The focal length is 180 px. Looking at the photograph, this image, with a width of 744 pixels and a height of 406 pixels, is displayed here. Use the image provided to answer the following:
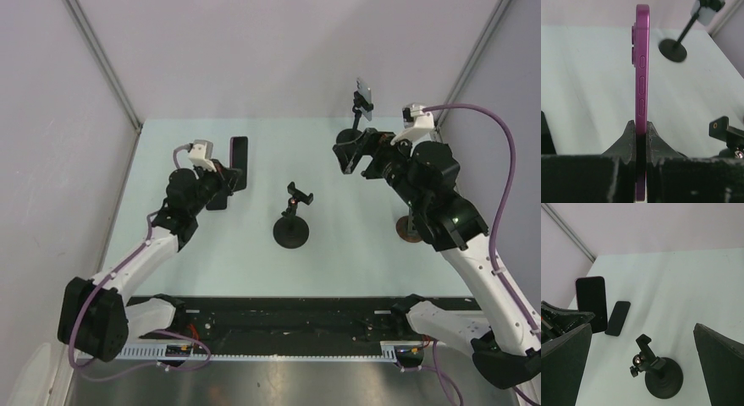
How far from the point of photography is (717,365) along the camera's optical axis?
10.2 centimetres

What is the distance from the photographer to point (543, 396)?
79 mm

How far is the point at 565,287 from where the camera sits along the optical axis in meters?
0.923

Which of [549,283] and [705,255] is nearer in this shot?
[705,255]

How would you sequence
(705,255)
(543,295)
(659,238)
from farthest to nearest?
(543,295)
(659,238)
(705,255)

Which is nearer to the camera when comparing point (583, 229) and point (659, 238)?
point (659, 238)

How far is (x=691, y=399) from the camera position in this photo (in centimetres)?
45.1

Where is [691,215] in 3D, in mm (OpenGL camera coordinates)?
(161, 295, -587)

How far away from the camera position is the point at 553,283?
86.6 centimetres

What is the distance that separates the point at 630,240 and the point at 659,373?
1.898 feet

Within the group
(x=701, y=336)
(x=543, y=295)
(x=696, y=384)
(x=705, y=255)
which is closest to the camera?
(x=701, y=336)

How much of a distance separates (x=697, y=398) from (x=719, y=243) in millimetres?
523

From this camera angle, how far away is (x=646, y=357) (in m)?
0.360

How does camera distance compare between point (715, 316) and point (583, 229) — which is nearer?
point (715, 316)

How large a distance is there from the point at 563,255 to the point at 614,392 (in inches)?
27.40

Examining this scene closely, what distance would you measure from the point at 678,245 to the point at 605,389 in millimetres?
598

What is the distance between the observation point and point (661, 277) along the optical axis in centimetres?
71.1

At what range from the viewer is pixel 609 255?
0.952 meters

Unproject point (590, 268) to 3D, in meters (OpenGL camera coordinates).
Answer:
(-0.302, 0.212, -1.041)

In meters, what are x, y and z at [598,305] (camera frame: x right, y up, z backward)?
(-0.108, -0.001, -0.443)

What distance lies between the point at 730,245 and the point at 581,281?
1.742 feet

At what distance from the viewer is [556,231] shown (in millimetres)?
846

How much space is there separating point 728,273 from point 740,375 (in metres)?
0.583
